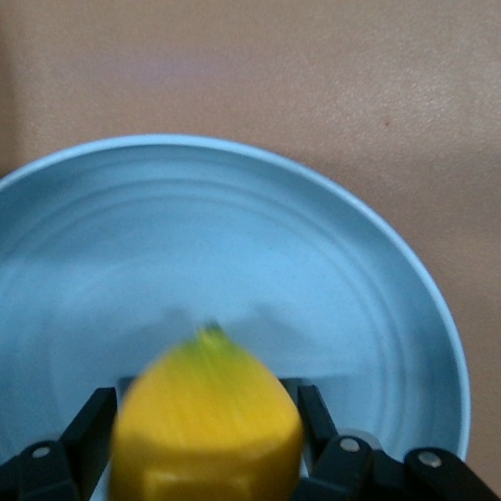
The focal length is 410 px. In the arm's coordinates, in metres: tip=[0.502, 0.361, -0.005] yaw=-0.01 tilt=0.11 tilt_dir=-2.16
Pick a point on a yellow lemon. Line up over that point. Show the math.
Yellow lemon: at (207, 427)
Spot straight below the gripper: (207, 399)
Gap right in the picture ≈ 0.007 m
Gap up in the picture ≈ 0.024 m (measured parallel to the ground, though from here the point appears below the landing spot)
Picture right, in the arm's axes = (cos(yaw), sin(yaw)) = (cos(-0.01), sin(-0.01)) = (1.000, -0.010)
Picture up, in the arm's axes = (-sin(yaw), cos(yaw)) = (0.010, 1.000)
Move = gap right × picture right + gap up × picture up = 0.007 × (1.000, -0.010) + 0.024 × (0.010, 1.000) = (0.007, 0.024) m
New position = tip + move = (0.502, 0.361) + (0.007, 0.024) = (0.509, 0.385) m
Distance to move = √(0.007² + 0.024²) = 0.025 m
Lined up before moving (within 0.02 m)? 0.025 ≥ 0.02, so no
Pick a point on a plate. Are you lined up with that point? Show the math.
Plate: at (91, 260)
Spot straight below the gripper: (207, 399)
Gap right in the picture ≈ -0.039 m
Gap up in the picture ≈ 0.061 m
Picture right, in the arm's axes = (cos(yaw), sin(yaw)) = (cos(-0.01), sin(-0.01)) = (1.000, -0.010)
Picture up, in the arm's axes = (-sin(yaw), cos(yaw)) = (0.010, 1.000)
Move = gap right × picture right + gap up × picture up = -0.039 × (1.000, -0.010) + 0.061 × (0.010, 1.000) = (-0.038, 0.061) m
New position = tip + move = (0.502, 0.361) + (-0.038, 0.061) = (0.464, 0.422) m
Distance to move = √((-0.038)² + 0.061²) = 0.072 m
Lined up (within 0.02 m)? 0.072 ≥ 0.02, so no
